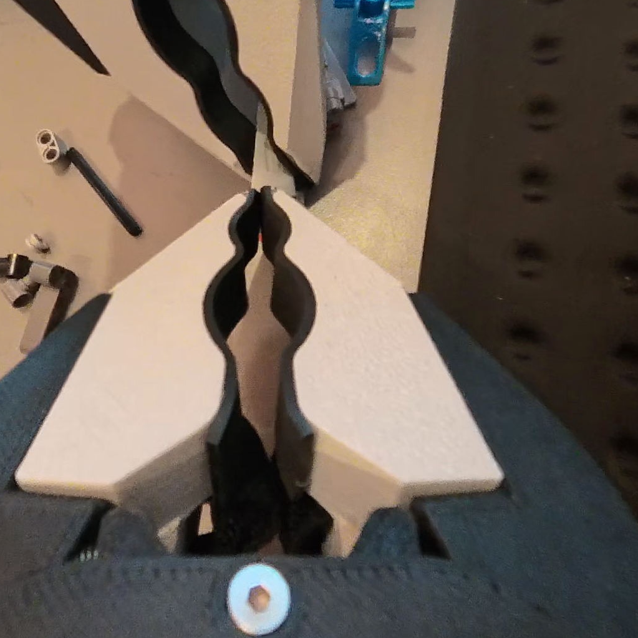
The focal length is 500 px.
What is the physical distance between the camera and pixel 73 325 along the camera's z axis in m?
0.084

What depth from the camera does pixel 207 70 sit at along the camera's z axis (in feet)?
0.436

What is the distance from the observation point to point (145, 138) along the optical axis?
17.9 centimetres

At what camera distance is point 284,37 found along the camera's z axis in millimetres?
115

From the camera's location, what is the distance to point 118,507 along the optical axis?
2.50 inches

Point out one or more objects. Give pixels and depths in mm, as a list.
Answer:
- beam [265, 161]: 150 mm
- black perforated panel [636, 170]: 139 mm

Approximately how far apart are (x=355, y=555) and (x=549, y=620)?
0.062 feet

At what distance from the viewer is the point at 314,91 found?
131mm

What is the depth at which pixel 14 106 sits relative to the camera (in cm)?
18.8

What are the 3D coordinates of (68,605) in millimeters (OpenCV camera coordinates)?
(-25, 27, 51)

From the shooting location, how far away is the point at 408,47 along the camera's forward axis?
0.174 meters

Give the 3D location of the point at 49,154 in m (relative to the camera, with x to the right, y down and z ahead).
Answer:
(-0.105, -0.064, 0.176)
